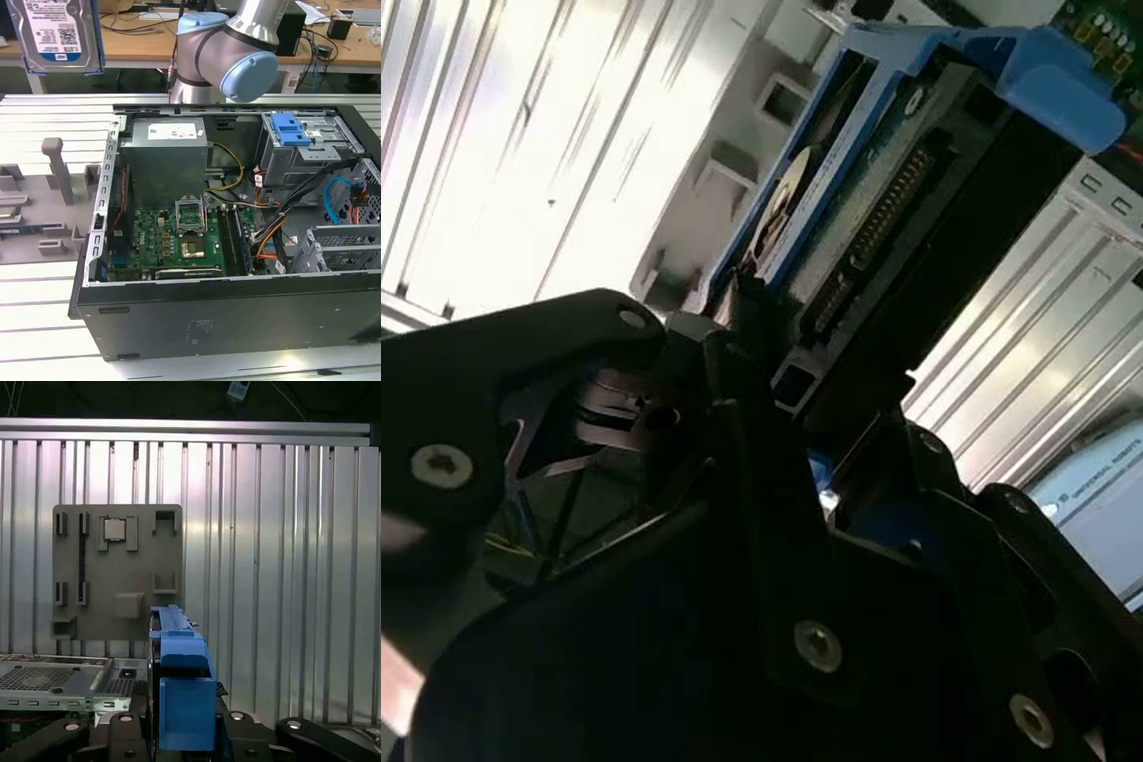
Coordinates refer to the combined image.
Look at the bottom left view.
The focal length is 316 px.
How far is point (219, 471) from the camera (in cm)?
51.3
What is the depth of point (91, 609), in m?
0.507
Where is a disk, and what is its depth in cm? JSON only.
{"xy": [173, 635], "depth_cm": 13.0}
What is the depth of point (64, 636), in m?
0.475
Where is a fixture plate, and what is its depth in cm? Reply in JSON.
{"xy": [117, 572], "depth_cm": 50.5}
